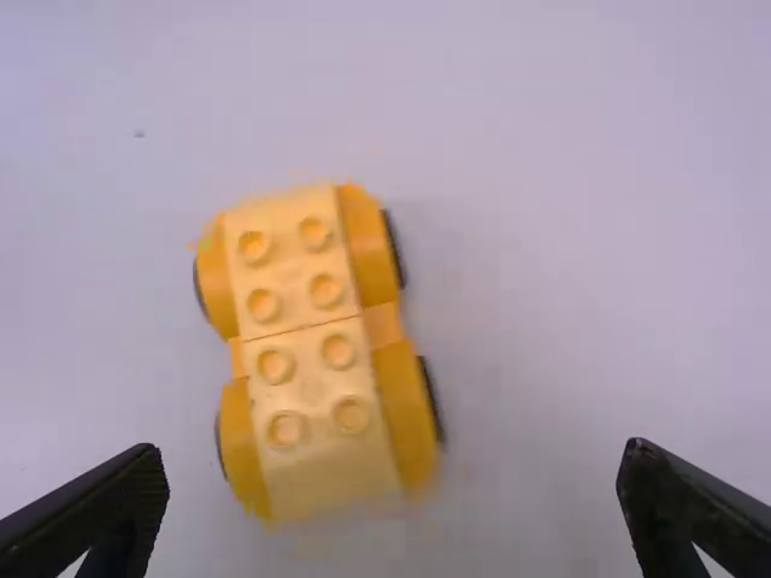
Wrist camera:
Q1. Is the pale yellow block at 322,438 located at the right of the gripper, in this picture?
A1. No.

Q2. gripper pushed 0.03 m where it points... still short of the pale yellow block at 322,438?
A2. No.

